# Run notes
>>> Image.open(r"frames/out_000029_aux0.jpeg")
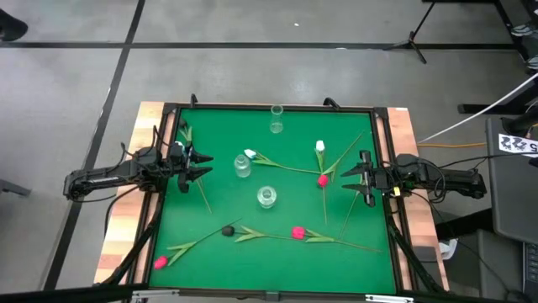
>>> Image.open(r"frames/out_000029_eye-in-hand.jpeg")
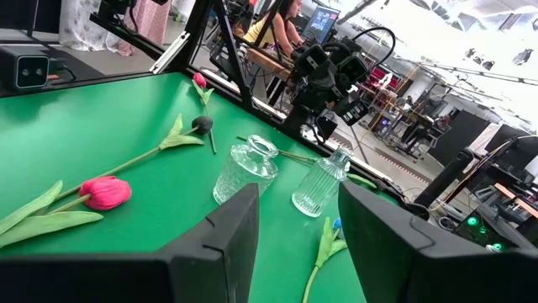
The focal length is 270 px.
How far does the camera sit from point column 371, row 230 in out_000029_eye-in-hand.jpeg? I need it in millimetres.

77 mm

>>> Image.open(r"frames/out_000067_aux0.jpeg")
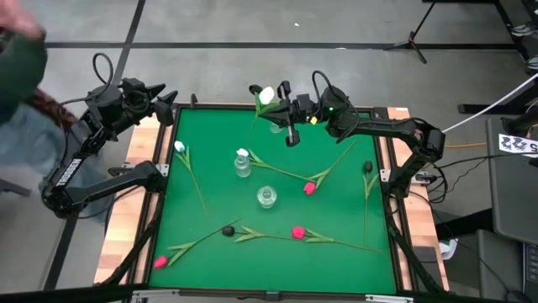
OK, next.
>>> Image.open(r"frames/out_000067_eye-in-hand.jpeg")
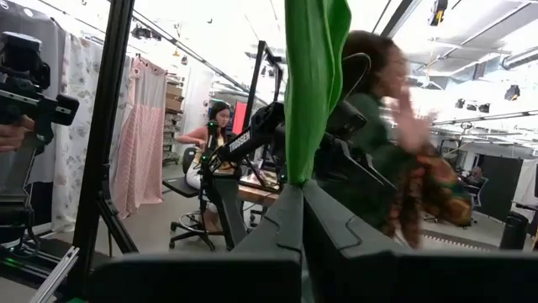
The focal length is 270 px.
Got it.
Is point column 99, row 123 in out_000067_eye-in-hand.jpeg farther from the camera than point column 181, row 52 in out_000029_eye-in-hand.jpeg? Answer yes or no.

No

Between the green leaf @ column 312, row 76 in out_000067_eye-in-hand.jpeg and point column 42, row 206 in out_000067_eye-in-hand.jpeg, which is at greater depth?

Point column 42, row 206 in out_000067_eye-in-hand.jpeg

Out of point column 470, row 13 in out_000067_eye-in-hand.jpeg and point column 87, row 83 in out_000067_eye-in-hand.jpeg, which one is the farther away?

Point column 470, row 13 in out_000067_eye-in-hand.jpeg

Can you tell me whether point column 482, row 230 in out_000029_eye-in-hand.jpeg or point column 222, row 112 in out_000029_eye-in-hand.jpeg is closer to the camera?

Point column 222, row 112 in out_000029_eye-in-hand.jpeg

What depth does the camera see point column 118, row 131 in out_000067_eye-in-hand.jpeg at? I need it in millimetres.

2838 mm

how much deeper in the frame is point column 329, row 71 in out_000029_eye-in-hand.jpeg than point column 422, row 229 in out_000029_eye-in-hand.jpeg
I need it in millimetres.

499 mm

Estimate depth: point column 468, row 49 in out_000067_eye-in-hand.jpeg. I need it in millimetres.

3726 mm

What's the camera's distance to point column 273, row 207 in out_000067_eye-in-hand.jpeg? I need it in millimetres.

82 mm

